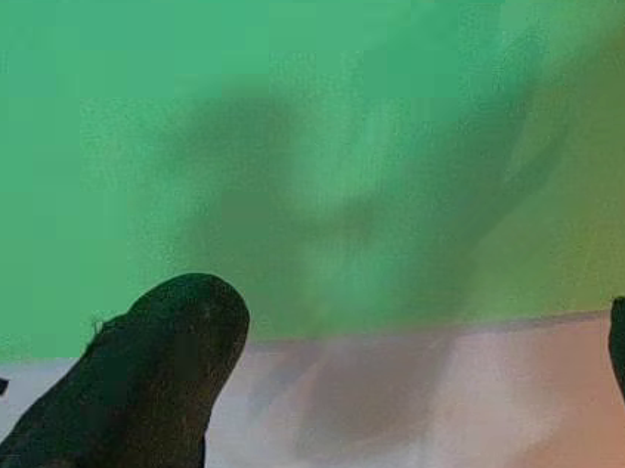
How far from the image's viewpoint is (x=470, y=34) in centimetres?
28.6

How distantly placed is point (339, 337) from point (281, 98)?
0.568ft

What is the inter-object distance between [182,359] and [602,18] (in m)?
0.287

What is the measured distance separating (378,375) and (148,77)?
0.848ft

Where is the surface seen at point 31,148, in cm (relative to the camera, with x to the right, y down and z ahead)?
(-13.1, -4.0, 29.7)

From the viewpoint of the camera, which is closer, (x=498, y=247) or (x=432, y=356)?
(x=498, y=247)

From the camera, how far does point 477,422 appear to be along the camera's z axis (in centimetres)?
48.9

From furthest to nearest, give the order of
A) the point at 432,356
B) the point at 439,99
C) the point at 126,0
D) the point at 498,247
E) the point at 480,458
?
the point at 480,458 > the point at 432,356 > the point at 498,247 > the point at 439,99 > the point at 126,0

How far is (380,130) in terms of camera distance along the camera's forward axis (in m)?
0.311

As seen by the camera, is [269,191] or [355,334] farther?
[355,334]

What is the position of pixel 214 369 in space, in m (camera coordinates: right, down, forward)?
(-0.015, 0.021, 0.093)

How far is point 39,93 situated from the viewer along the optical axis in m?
0.282

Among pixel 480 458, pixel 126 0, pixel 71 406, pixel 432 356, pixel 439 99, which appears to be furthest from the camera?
pixel 480 458

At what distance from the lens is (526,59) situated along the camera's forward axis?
29.6 cm

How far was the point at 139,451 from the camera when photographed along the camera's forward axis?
6.8 centimetres

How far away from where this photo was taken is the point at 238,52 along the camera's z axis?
0.280 m

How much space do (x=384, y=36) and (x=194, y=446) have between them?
0.238 m

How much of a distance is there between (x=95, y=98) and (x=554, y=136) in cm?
23.5

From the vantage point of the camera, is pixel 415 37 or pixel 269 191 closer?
pixel 415 37

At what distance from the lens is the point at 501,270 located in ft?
1.246

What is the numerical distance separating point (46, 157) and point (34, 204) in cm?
2.9

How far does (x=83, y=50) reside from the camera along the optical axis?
27.3 cm

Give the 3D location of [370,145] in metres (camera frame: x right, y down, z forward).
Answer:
(0.031, -0.046, 0.315)
